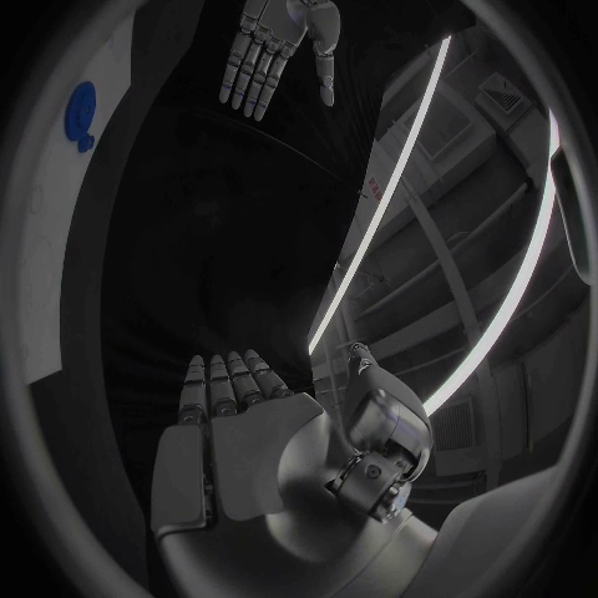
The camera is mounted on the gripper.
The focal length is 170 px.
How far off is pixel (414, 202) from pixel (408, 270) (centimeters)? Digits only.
77.1
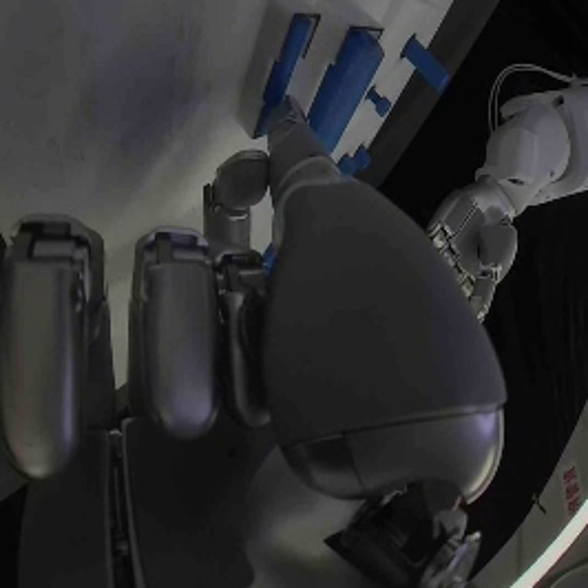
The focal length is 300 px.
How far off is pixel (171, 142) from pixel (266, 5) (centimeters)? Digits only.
6.0
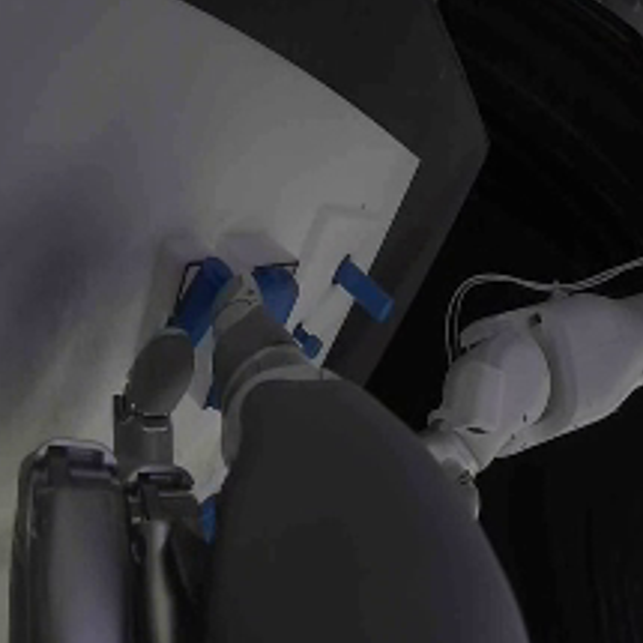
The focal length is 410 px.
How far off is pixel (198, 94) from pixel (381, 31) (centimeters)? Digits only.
12.9
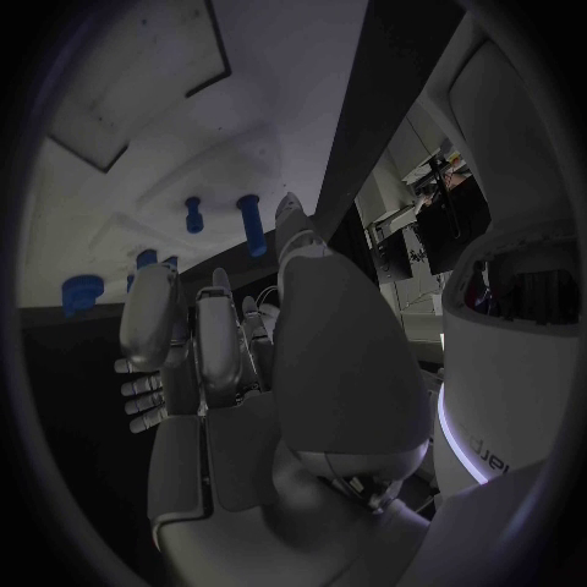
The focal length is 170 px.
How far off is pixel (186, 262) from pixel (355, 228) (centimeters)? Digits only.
144.1
